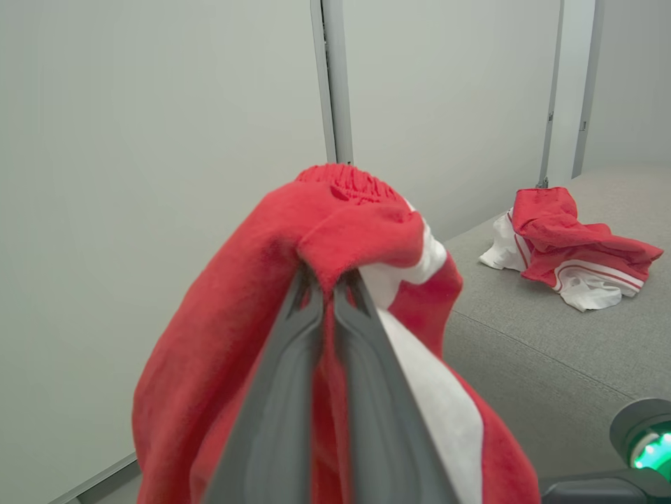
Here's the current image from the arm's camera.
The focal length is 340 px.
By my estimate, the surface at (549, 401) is 40.6 cm from the camera.
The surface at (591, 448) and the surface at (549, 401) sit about 6.0 cm from each other.
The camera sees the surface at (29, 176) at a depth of 45.2 cm.
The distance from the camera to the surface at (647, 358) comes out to 36.8 cm.
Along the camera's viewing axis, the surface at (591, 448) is 37.3 cm out.
